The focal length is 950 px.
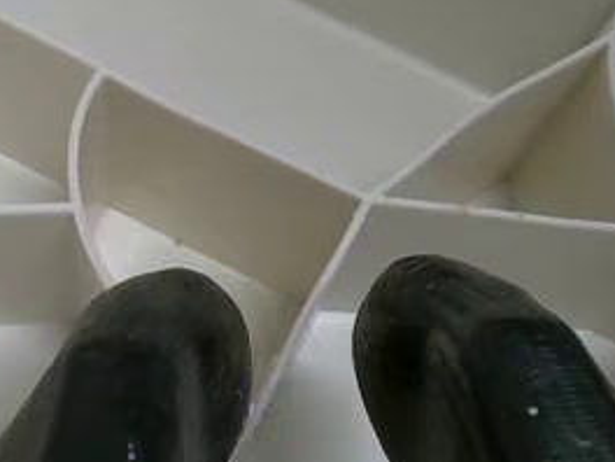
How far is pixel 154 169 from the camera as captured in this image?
13.2 cm

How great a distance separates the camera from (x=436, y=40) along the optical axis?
0.160 metres

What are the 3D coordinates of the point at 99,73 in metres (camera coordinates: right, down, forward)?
(-0.028, -0.021, 0.124)

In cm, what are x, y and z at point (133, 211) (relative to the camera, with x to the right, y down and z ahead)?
(-2.6, -0.3, 13.8)

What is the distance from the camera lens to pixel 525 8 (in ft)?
0.507

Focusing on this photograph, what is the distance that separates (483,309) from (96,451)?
33 mm

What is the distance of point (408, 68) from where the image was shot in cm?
16.1

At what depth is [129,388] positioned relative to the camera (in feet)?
0.219

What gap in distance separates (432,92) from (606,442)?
10.1 cm

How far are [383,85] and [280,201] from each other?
4.0cm

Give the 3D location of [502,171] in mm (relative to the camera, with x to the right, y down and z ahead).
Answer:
(30, -9, 149)

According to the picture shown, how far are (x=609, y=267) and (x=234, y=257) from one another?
0.165ft

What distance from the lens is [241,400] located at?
96 millimetres

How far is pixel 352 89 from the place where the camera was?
15.7 centimetres

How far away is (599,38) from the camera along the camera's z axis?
136 millimetres

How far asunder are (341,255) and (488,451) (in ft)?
0.190

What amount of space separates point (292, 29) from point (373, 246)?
5.3 centimetres

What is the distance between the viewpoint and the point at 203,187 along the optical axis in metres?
0.130
